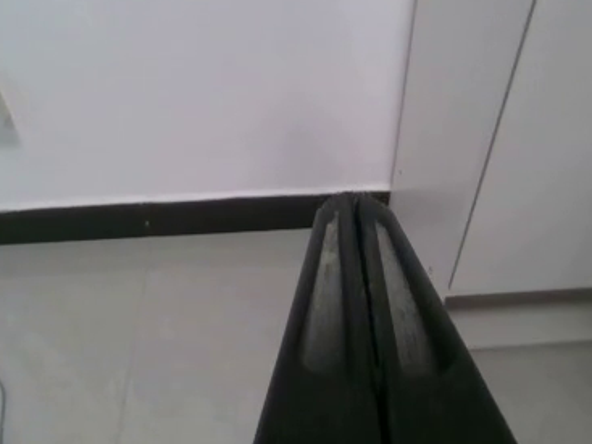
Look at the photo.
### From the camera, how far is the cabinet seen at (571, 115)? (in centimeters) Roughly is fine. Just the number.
39

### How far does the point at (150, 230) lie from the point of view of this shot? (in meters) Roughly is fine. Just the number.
0.68

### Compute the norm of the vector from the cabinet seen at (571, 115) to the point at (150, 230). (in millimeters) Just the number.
501

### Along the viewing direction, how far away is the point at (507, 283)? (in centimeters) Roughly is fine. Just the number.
52

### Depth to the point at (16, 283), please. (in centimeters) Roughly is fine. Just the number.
66

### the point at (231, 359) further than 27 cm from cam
yep

